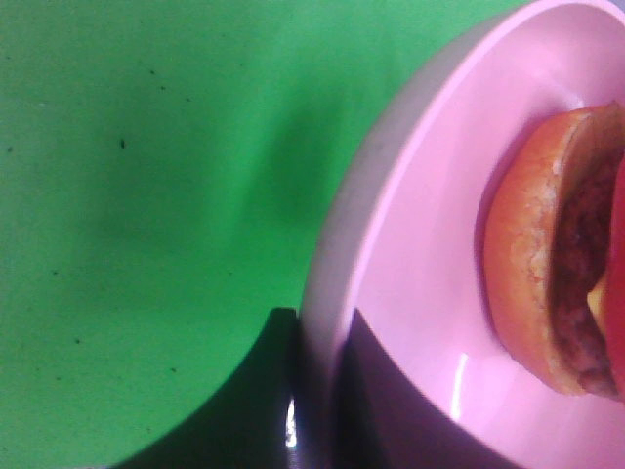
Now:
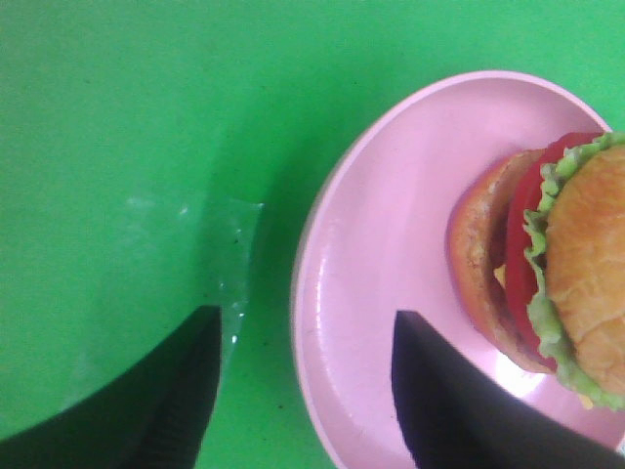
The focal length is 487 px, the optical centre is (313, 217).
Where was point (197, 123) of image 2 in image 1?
out of view
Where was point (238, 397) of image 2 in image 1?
on the gripper
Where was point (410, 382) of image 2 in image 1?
on the gripper
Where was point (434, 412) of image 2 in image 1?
on the gripper
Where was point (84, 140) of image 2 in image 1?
out of view
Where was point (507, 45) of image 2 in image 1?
out of view
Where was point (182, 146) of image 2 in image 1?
out of view
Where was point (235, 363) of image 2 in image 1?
on the gripper
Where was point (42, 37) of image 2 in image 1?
out of view
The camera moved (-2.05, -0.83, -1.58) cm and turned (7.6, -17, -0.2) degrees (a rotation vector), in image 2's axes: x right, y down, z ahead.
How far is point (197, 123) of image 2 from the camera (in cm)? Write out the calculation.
Same point in image 1: out of view, so can't triangulate
Estimated depth ≈ 20.5 cm
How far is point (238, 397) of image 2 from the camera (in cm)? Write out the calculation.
Same point in image 1: it moves with the camera, so can't triangulate
Estimated depth ≈ 9.9 cm
